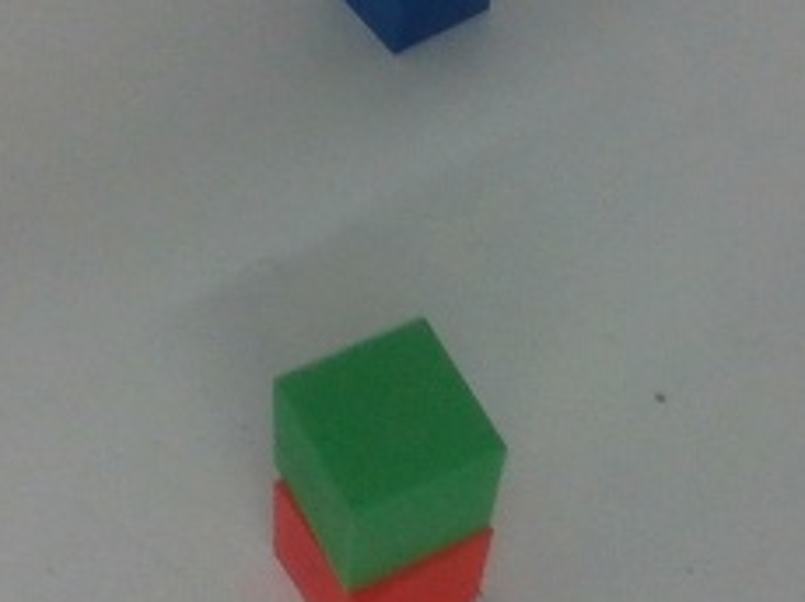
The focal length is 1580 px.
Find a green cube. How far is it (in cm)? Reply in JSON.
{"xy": [386, 442], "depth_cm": 43.3}
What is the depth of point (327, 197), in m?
0.615
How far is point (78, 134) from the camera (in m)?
0.627
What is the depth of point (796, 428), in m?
0.569
